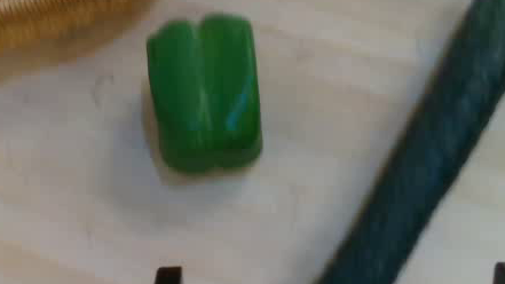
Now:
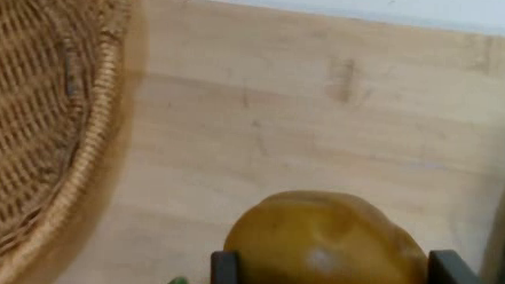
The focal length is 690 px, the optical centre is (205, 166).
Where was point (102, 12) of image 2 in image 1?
out of view
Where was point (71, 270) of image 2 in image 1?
[125, 36]
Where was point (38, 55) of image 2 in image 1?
out of view
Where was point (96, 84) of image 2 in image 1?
out of view
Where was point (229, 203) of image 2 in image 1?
[255, 5]
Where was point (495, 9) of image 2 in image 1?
out of view
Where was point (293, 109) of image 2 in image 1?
out of view
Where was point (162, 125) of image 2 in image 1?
out of view
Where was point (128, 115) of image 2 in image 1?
out of view
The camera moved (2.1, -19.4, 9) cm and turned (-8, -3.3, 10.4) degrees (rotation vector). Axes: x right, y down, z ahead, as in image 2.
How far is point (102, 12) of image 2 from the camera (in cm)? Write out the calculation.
Same point in image 1: out of view, so can't triangulate
Depth ≈ 28.7 cm
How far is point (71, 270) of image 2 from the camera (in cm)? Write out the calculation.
Same point in image 1: (125, 36)
Lens distortion: small
Without the rotation = (125, 36) rotated by (8, 3.3, -10.4) degrees = (131, -52)
Disparity in y = -52 − 270 = -322 px
Pixels from centre = -52 − 166 = -218 px
Depth = (focal length × move down − pixels from centre × move ahead) ÷ disparity = (690 × (-19.4) − (-218) × 9) ÷ (-322) = (-13386 − (-1962)) ÷ (-322) = -11424 ÷ (-322) = 35.5 cm
